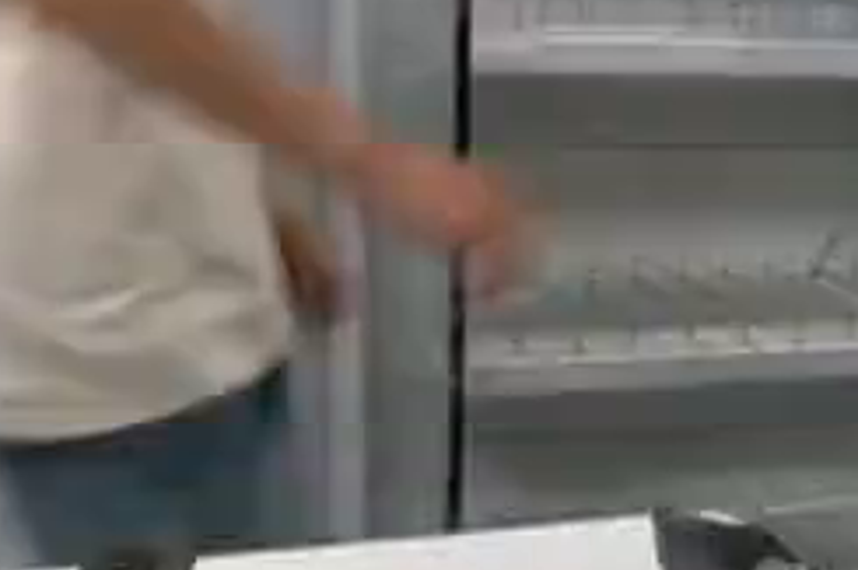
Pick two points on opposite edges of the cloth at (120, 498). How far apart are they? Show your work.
True size ~ 22.4 cm
Edge pixels: (11, 527), (289, 455)
Size in the image = sqrt((289 - 11)**2 + (527 - 455)**2) = 287 px
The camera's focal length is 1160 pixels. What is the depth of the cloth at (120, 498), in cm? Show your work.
Depth = focal length * true size / size in the image = 1160 * 22.4 / 287 = 90.5 cm
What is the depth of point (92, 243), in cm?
81.1
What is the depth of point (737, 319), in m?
1.54
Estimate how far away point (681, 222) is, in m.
1.77
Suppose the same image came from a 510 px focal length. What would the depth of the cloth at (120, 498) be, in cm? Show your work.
Depth = focal length * true size / size in the image = 510 * 22.4 / 287 = 39.8 cm
